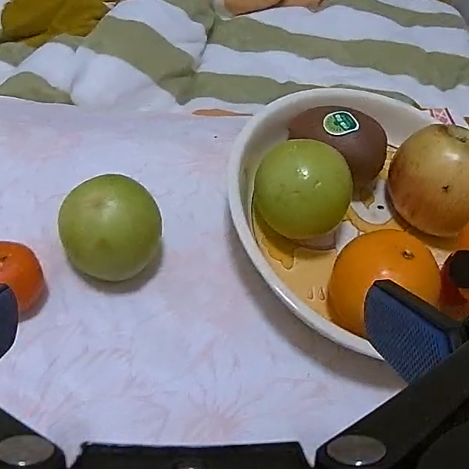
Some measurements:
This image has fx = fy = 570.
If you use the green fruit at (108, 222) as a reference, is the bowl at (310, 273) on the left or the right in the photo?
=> right
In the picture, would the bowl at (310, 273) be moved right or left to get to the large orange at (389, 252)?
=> right
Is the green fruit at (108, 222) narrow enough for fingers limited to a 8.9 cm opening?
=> yes
